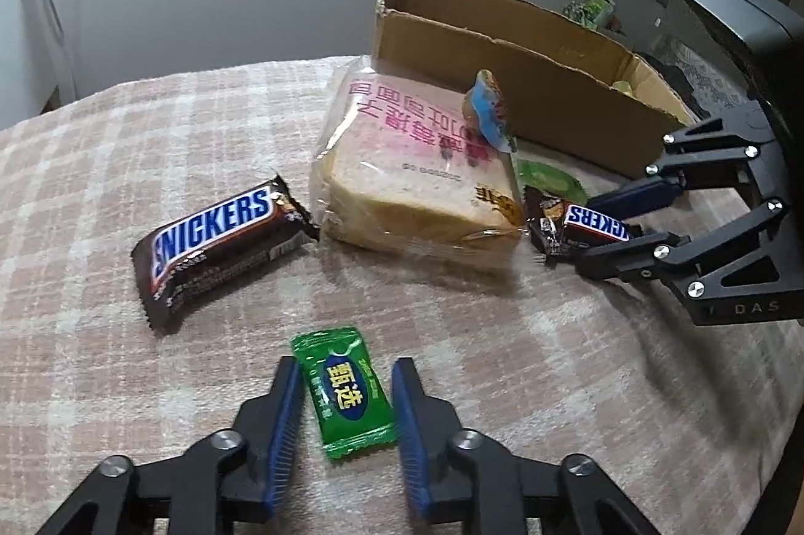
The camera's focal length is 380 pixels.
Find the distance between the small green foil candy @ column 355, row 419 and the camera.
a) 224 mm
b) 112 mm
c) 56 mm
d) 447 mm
b
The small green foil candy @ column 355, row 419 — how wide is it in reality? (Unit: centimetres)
2.2 cm
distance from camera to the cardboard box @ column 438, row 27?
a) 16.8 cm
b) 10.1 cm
a
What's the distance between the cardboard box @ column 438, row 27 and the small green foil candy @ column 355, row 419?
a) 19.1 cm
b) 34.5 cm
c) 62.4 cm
a
